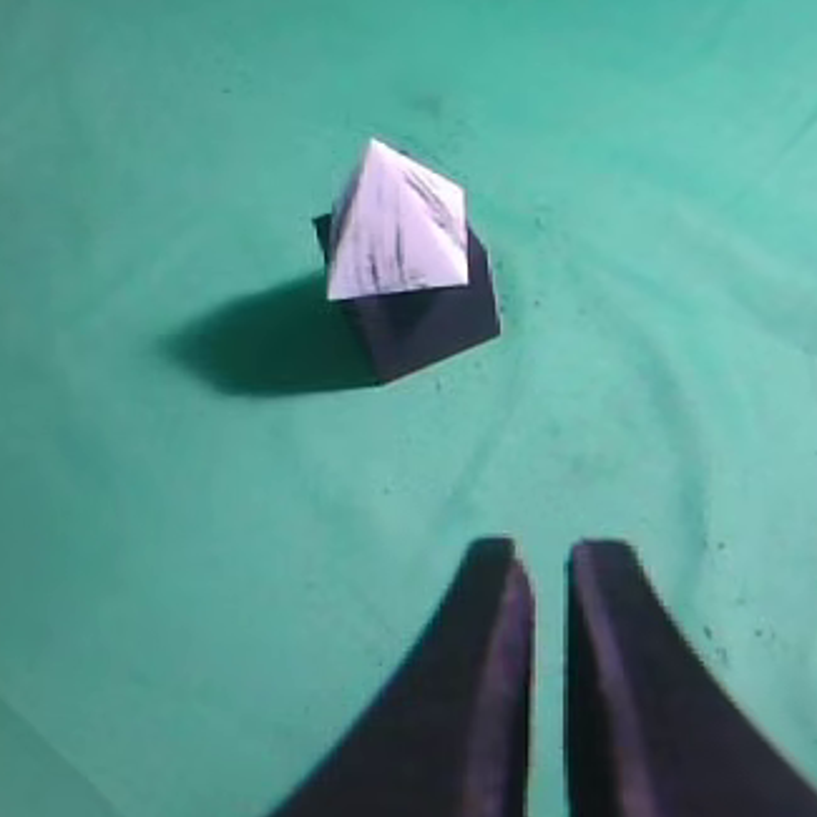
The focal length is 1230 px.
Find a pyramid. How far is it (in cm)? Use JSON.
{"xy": [400, 240], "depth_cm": 52.0}
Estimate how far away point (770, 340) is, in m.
0.56
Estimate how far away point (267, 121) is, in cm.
71.3
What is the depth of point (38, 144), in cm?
71.9
